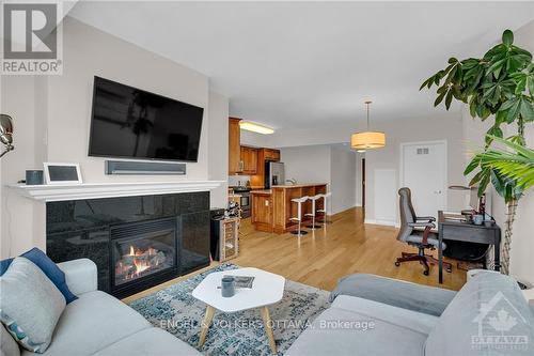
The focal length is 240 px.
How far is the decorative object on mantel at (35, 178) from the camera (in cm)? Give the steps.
Edge pixels: (25, 177), (43, 177)
Actual size: about 13.8 cm
Size in the image = 43 - 25 = 18 px
Distance = focal length * actual size / size in the image = 240 * 13.8 / 18 = 184.0 cm
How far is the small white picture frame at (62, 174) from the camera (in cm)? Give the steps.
Edge pixels: (44, 173), (81, 172)
Actual size: about 30.9 cm
Size in the image = sqrt((81 - 44)^2 + (173 - 172)^2) = 37 px
Distance = focal length * actual size / size in the image = 240 * 30.9 / 37 = 200.4 cm
